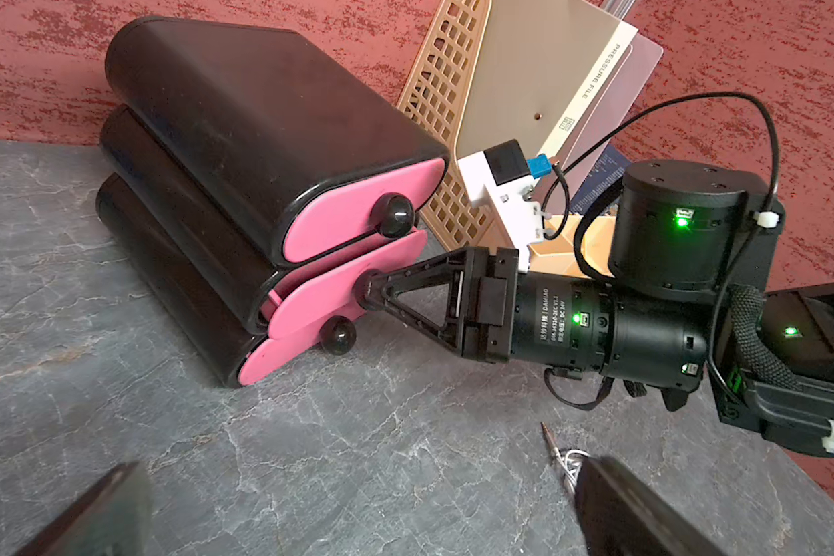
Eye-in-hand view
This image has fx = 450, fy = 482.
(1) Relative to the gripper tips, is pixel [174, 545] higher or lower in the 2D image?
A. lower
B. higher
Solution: A. lower
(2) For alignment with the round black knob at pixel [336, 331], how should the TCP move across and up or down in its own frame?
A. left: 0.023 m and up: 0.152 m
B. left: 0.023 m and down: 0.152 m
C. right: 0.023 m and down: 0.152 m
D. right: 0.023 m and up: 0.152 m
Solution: B. left: 0.023 m and down: 0.152 m
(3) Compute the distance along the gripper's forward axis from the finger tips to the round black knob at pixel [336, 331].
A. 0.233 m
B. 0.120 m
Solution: A. 0.233 m
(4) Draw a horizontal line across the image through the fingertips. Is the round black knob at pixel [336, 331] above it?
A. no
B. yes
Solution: B. yes
